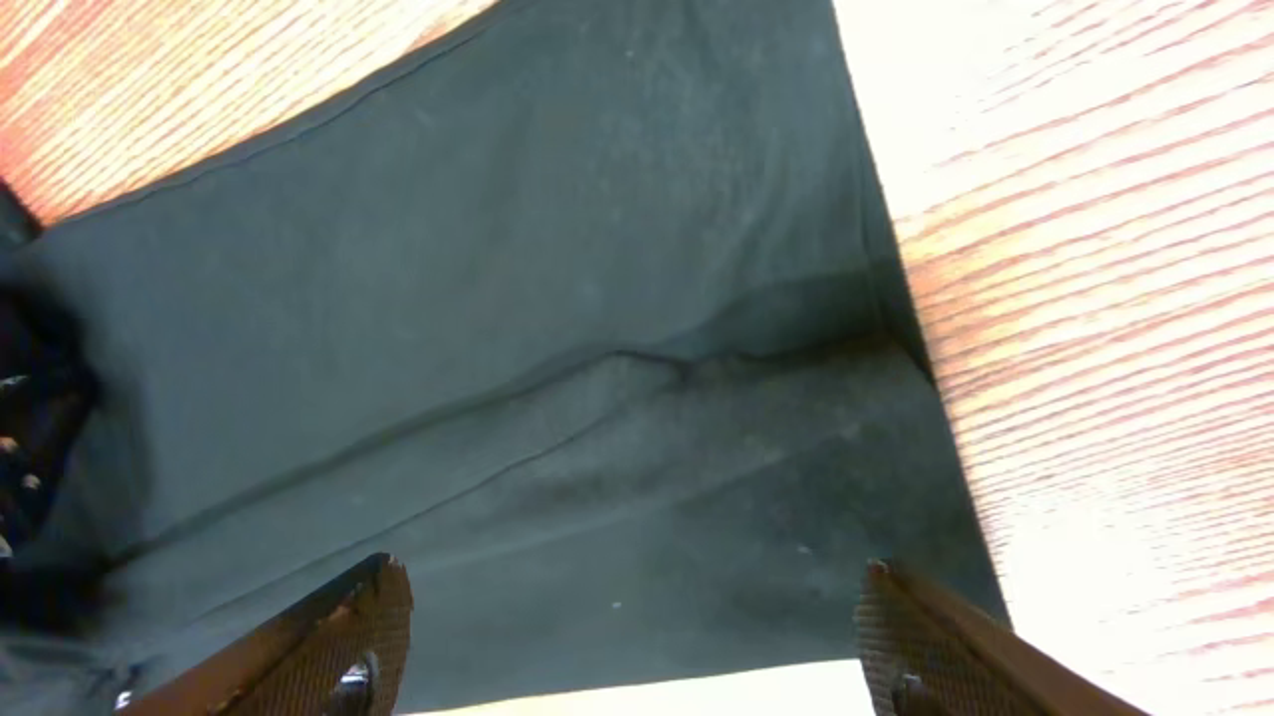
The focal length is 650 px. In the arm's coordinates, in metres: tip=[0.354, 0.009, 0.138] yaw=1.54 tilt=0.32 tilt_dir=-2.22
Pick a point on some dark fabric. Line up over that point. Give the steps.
Dark fabric: at (502, 321)
Going straight down, the gripper lands at: (739, 357)
Offset right in the image ≈ -0.093 m
Offset up in the image ≈ 0.008 m
Image right, in the arm's axes = (cos(yaw), sin(yaw)) = (cos(1.54), sin(1.54)) = (0.031, 1.000)
Image up, in the arm's axes = (-sin(yaw), cos(yaw)) = (-1.000, 0.031)
Move = offset right × image right + offset up × image up = -0.093 × (0.031, 1.000) + 0.008 × (-1.000, 0.031) = (-0.011, -0.093) m
Goal = tip + move = (0.354, 0.009) + (-0.011, -0.093) = (0.343, -0.084) m
Length of the move = √((-0.011)² + (-0.093)²) = 0.094 m
Lined up to begin with (within 0.02 m)? 0.094 ≥ 0.02, so no
